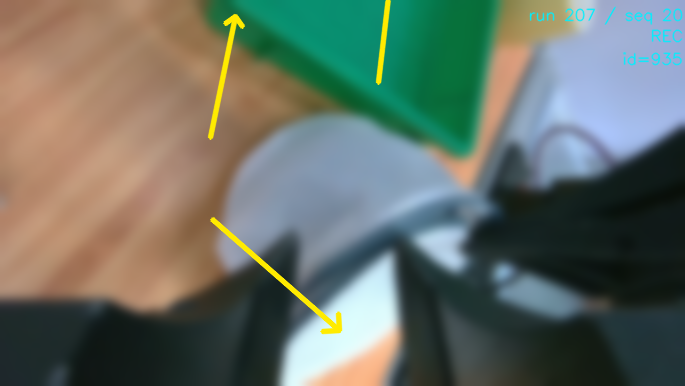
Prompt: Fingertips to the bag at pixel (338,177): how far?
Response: 36 millimeters away.

